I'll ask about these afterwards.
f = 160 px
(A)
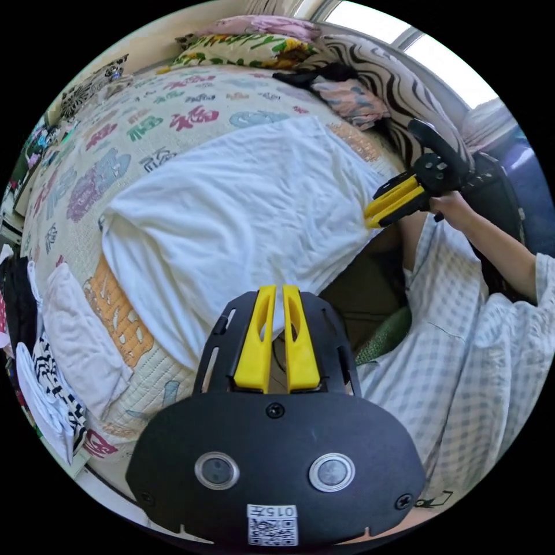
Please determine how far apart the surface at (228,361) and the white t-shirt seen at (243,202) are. 7.6 inches.
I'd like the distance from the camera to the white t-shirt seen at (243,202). 7.7 inches.
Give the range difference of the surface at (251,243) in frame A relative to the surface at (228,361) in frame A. 4.9 inches.
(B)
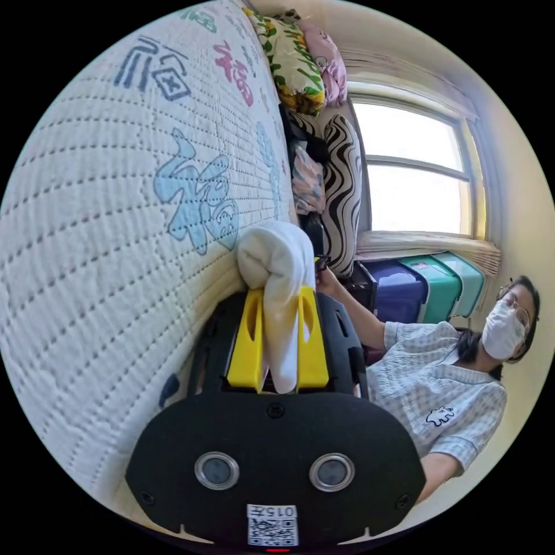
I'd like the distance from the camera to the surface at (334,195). 23.1 inches.
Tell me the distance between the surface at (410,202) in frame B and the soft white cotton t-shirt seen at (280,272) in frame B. 64.7 inches.
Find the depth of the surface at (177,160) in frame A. 7.0 inches.
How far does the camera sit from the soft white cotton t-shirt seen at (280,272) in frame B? 3.9 inches.
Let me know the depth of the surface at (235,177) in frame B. 4.4 inches.
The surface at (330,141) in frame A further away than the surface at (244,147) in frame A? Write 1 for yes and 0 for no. 1
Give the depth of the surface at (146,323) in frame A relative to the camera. 5.7 inches.
